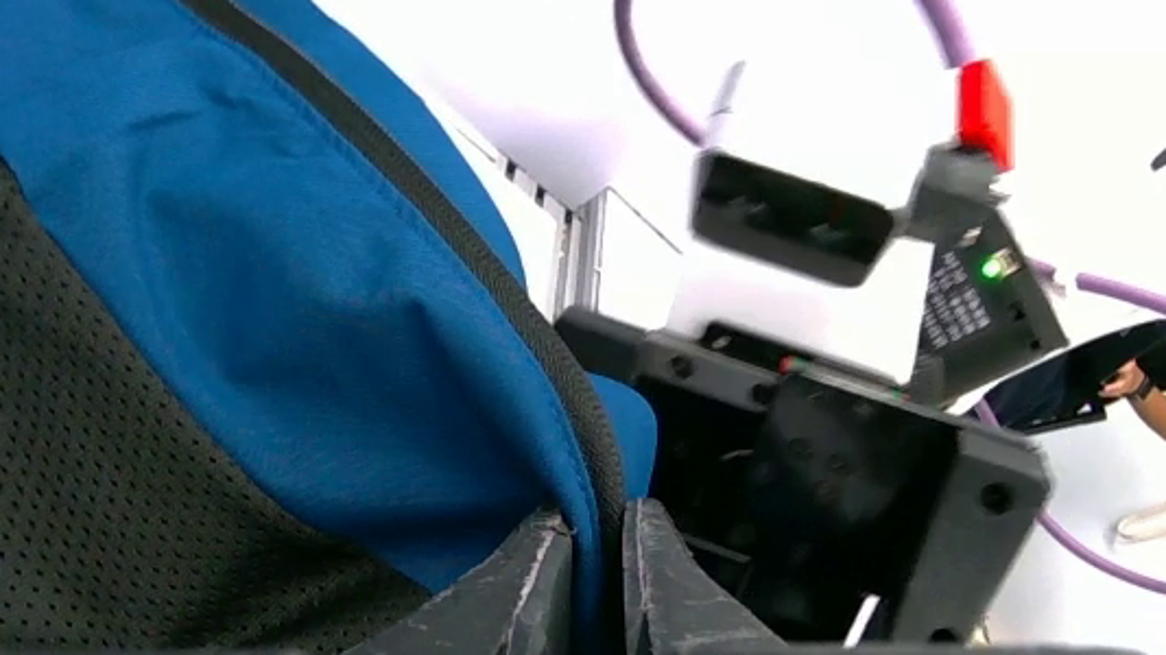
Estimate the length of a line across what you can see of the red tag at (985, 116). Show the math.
True size ~ 1.9 cm
Edges: (985, 62), (985, 153)
Apparent size = 153 - 62 = 91 px
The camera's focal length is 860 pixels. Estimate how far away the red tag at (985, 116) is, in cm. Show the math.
Distance from the camera = focal length * true size / apparent size = 860 * 1.9 / 91 = 18.0 cm
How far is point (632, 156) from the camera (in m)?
0.659
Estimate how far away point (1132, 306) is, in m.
0.369
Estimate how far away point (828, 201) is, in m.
0.167
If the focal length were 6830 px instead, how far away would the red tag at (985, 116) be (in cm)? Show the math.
Distance from the camera = focal length * true size / apparent size = 6830 * 1.9 / 91 = 142.6 cm
